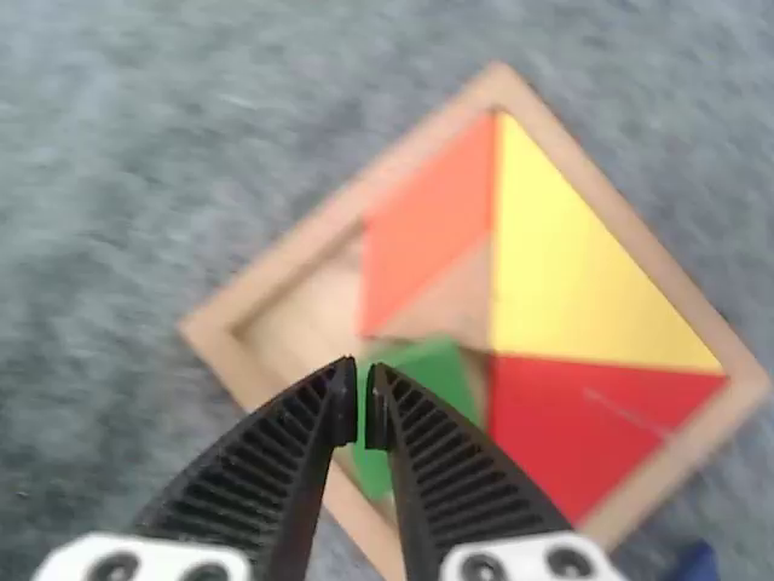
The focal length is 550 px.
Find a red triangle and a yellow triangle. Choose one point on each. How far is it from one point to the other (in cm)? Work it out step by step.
Red triangle: at (578, 424), depth ≈ 15.5 cm
Yellow triangle: at (573, 297), depth ≈ 15.8 cm
Offset in the image plane ≈ 3.6 cm
Depth offset = 15.8 - 15.5 = 0.3 cm
Distance = √(offset in the image plane² + depth offset²) = √(3.6² + 0.3²) = 3.6 cm
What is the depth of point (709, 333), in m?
0.159
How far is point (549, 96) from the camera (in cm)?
17.1
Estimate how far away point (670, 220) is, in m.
0.170
